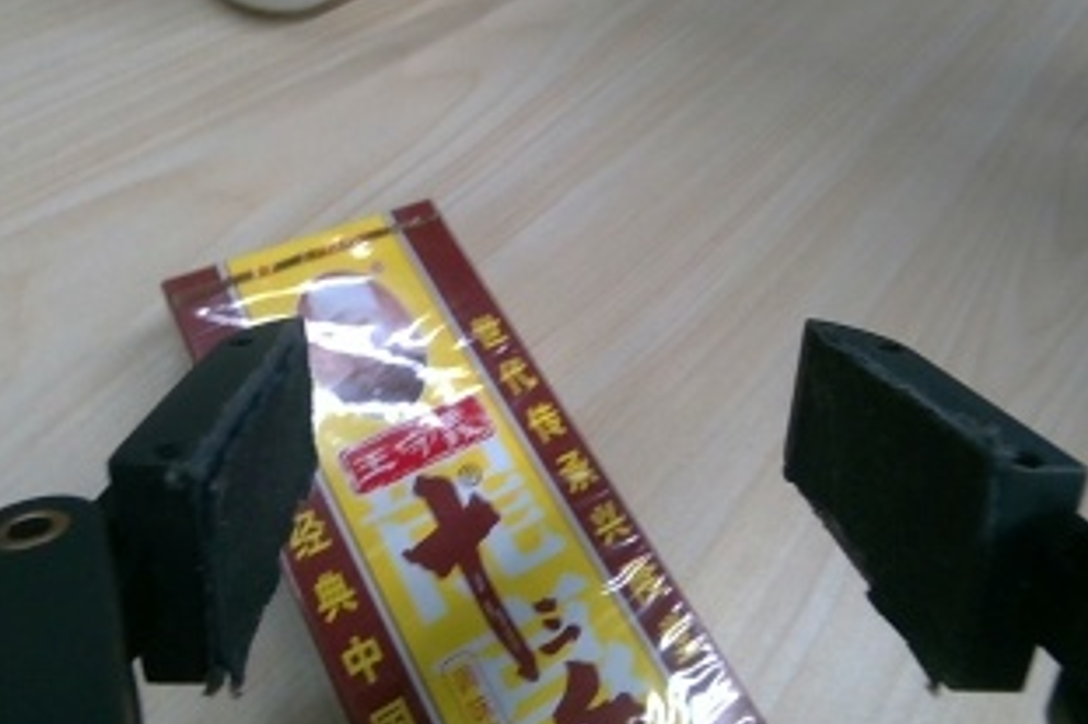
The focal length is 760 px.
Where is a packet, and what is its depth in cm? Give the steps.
Pixel: (505, 624)
Edge pixels: (307, 612), (578, 438)
Apparent span = sqrt((578 - 307)^2 + (612 - 438)^2) = 322 px
Physical span ≈ 5.7 cm
Distance from the camera = focal length * physical span / apparent span = 760 * 5.7 / 322 = 13.5 cm
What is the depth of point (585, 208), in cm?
20.8
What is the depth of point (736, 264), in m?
0.209
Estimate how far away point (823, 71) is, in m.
0.263
